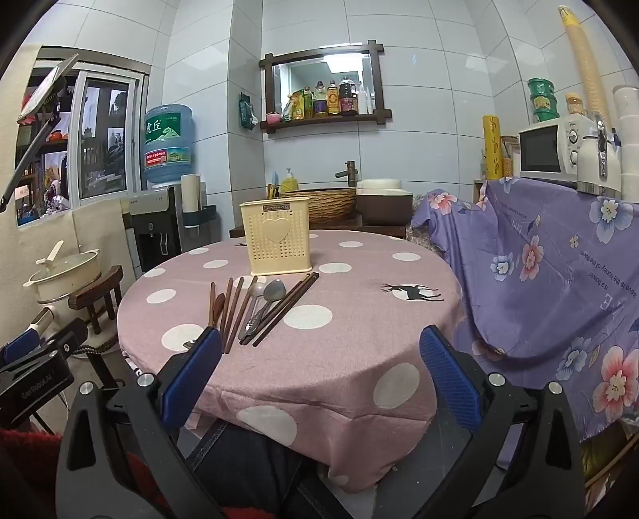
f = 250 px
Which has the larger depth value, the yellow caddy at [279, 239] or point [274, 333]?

the yellow caddy at [279, 239]

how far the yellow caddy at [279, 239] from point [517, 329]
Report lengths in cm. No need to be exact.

~78 cm

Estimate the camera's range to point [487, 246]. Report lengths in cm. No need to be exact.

~86 cm

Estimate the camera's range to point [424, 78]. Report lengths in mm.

~1074 mm

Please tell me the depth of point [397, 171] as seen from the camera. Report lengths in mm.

~1308 mm

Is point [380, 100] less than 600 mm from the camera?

no

